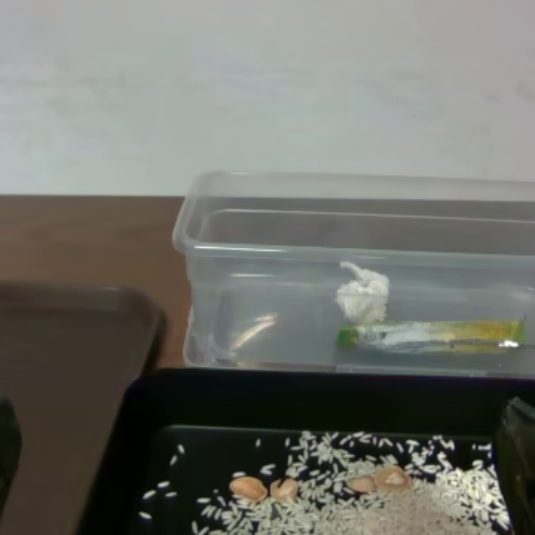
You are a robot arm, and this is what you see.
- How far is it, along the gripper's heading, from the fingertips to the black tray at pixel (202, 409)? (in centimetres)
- Roughly 16.2 cm.
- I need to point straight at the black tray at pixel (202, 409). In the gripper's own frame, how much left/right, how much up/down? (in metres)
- Left by 0.030 m and down by 0.134 m.
